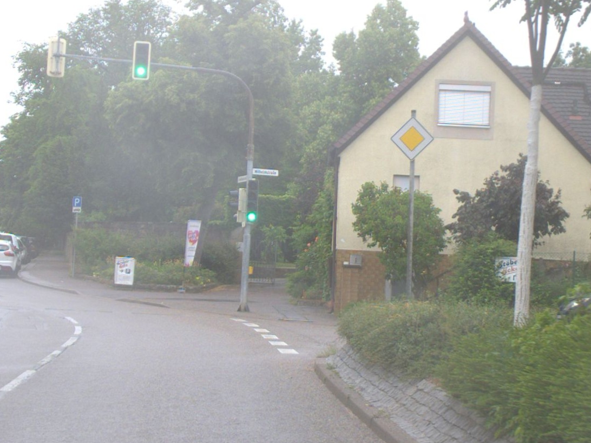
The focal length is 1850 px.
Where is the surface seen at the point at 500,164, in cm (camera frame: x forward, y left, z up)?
(4971, -547, 150)

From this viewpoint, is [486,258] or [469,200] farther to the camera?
[469,200]

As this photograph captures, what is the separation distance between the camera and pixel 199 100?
6406cm

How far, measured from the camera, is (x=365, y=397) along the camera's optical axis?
1679 cm

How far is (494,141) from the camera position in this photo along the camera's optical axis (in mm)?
49764

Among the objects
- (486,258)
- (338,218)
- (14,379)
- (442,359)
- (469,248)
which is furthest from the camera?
(338,218)

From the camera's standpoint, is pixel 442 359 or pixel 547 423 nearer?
pixel 547 423

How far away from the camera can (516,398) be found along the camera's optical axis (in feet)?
38.1

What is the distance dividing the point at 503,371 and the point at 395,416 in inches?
123

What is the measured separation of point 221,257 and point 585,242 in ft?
73.4

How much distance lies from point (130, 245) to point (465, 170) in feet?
73.9

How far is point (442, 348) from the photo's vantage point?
16209 mm

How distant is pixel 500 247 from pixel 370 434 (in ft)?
100

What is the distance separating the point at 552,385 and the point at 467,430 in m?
2.76

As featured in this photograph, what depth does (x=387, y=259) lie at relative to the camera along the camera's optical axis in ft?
163

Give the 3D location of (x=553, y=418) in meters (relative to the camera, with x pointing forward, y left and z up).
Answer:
(10.14, -1.40, -1.06)

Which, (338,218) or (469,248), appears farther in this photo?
(338,218)

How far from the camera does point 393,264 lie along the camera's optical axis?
49.6m

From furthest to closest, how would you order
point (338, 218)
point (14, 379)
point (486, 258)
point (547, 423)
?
1. point (338, 218)
2. point (486, 258)
3. point (14, 379)
4. point (547, 423)

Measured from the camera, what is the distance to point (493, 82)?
49954mm

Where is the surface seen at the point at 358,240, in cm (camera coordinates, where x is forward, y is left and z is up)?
(4963, -166, -50)

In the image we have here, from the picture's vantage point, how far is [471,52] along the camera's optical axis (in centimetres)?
5002

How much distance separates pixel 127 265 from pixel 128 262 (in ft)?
9.73
